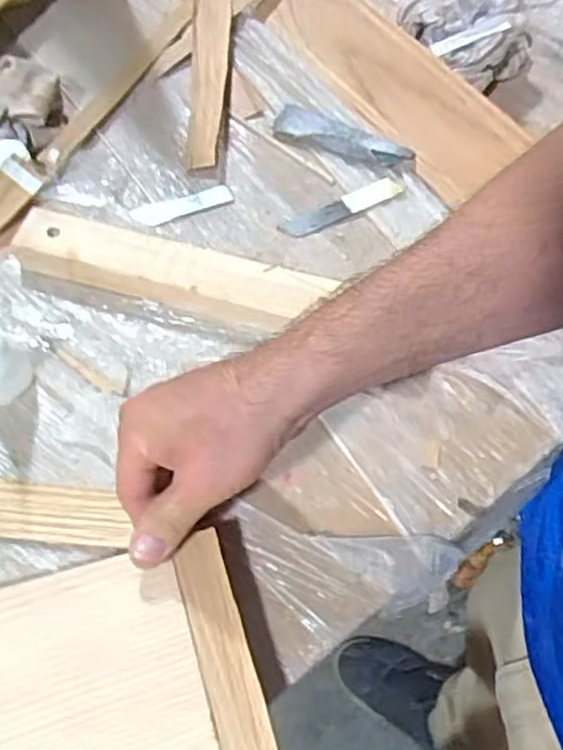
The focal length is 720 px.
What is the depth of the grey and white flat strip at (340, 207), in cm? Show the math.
Opposite edges: (285, 234), (400, 183)
Physical size: about 10.0 cm
Size in pixels = sqrt((400 - 285)^2 + (234 - 183)^2) = 126 px
Distance = focal length * physical size / size in pixels = 720 * 10.0 / 126 = 57.1 cm
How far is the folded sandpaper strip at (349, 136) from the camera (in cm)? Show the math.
Opposite edges: (277, 114), (413, 160)
Physical size: about 11.8 cm
Size in pixels = sqrt((413 - 277)^2 + (160 - 114)^2) = 144 px
Distance = focal length * physical size / size in pixels = 720 * 11.8 / 144 = 59.0 cm
